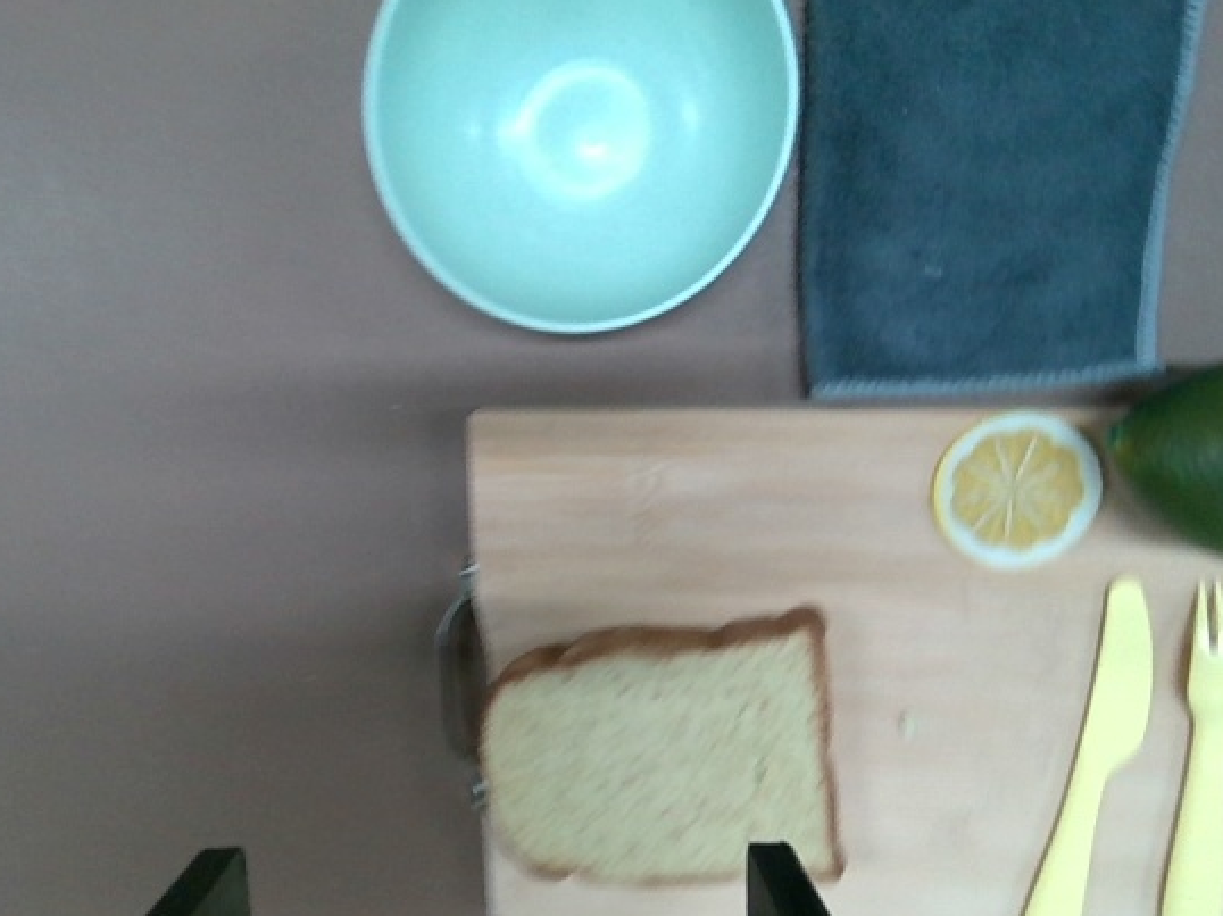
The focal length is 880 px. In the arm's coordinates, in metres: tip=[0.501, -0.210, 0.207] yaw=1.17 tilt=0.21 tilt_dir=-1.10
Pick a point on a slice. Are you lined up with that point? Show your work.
Slice: at (646, 751)
Spot straight below the gripper: (593, 554)
Error right in the image ≈ 0.023 m
Error up in the image ≈ -0.077 m
Image right, in the arm's axes = (cos(yaw), sin(yaw)) = (cos(1.17), sin(1.17)) = (0.390, 0.921)
Image up, in the arm's axes = (-sin(yaw), cos(yaw)) = (-0.921, 0.390)
Move = error right × image right + error up × image up = 0.023 × (0.390, 0.921) + (-0.077) × (-0.921, 0.390) = (0.080, -0.009) m
Goal = tip + move = (0.501, -0.210) + (0.080, -0.009) = (0.581, -0.219) m
Length of the move = √(0.080² + (-0.009)²) = 0.081 m
Lined up (within 0.02 m)? 0.081 ≥ 0.02, so no
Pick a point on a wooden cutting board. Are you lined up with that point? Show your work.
Wooden cutting board: at (610, 514)
Spot straight below the gripper: (593, 554)
Error right in the image ≈ 0.006 m
Error up in the image ≈ 0.017 m
Image right, in the arm's axes = (cos(yaw), sin(yaw)) = (cos(1.17), sin(1.17)) = (0.390, 0.921)
Image up, in the arm's axes = (-sin(yaw), cos(yaw)) = (-0.921, 0.390)
Move = error right × image right + error up × image up = 0.006 × (0.390, 0.921) + 0.017 × (-0.921, 0.390) = (-0.013, 0.012) m
Goal = tip + move = (0.501, -0.210) + (-0.013, 0.012) = (0.488, -0.198) m
Length of the move = √((-0.013)² + 0.012²) = 0.018 m
Lined up (within 0.02 m)? 0.018 < 0.02, so yes
